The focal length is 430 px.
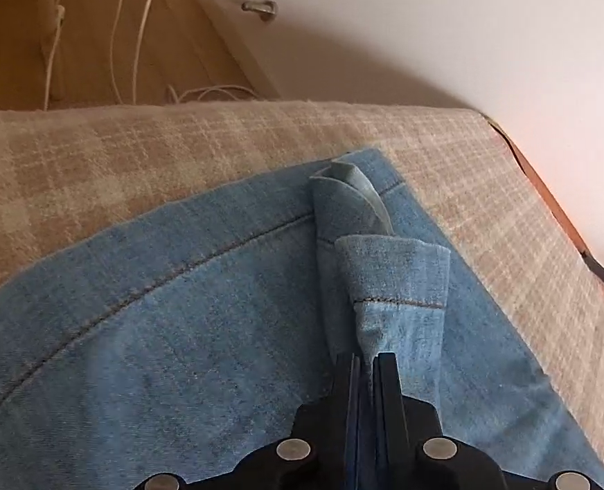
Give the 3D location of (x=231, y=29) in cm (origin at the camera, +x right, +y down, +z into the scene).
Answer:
(-18.4, -51.2, 91.9)

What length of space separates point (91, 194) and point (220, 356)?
0.261 ft

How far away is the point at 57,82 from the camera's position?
24.02 inches

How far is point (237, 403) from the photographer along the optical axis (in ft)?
0.453

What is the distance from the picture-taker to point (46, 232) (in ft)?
0.437

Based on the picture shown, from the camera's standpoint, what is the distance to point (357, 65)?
0.731 meters

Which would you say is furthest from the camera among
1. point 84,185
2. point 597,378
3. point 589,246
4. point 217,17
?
point 217,17

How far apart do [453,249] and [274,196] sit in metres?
0.135

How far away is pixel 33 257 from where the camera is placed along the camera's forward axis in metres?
0.126

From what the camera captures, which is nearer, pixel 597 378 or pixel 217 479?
pixel 217 479

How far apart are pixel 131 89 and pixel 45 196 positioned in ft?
2.182

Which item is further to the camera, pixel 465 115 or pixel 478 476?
pixel 465 115

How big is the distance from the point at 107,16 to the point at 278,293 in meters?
0.883

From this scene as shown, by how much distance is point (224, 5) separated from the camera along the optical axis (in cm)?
91.8

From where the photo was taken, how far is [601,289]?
0.456 metres

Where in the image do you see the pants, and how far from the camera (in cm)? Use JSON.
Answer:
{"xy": [132, 320], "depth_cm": 13.6}

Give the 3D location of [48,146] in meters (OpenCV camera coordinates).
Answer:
(-0.108, -0.041, 0.152)

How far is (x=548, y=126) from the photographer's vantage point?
1.775ft
